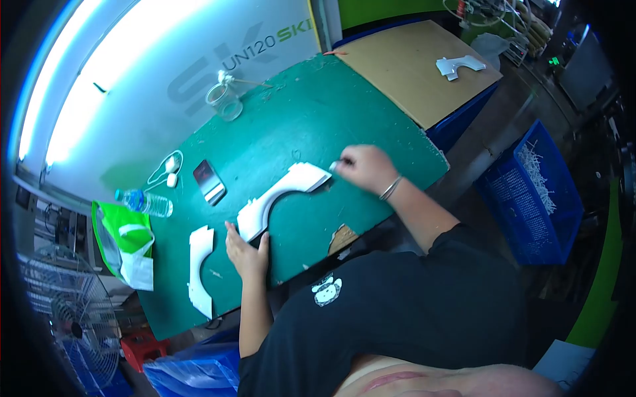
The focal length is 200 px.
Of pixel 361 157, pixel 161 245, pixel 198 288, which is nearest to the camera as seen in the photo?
pixel 361 157

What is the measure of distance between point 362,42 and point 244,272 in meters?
0.842

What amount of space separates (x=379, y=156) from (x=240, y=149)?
0.402 m

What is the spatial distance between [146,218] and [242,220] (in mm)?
485

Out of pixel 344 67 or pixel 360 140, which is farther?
pixel 344 67

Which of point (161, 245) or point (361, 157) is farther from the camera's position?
point (161, 245)

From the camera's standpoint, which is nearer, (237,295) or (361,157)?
(361,157)

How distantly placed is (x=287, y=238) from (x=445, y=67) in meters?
0.731

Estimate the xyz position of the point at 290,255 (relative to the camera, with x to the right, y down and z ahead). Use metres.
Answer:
(-0.080, 0.145, 0.462)

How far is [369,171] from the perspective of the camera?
1.228 feet

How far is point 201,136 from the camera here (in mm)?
602

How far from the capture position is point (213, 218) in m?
0.516

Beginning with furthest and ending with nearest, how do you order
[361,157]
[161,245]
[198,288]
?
[161,245] > [198,288] > [361,157]

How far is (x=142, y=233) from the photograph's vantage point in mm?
486

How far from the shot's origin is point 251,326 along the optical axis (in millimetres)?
366

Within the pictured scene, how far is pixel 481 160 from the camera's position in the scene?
3.888 ft

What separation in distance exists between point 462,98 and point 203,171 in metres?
0.856

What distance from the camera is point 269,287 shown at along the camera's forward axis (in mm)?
453

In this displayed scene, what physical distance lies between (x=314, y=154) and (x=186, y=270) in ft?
1.670

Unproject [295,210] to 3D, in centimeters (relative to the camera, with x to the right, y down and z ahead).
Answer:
(-6.9, 3.9, 48.8)

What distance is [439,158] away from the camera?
0.461 meters

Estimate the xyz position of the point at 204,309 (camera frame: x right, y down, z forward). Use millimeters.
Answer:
(-340, 327, 433)

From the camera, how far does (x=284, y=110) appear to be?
1.885 ft
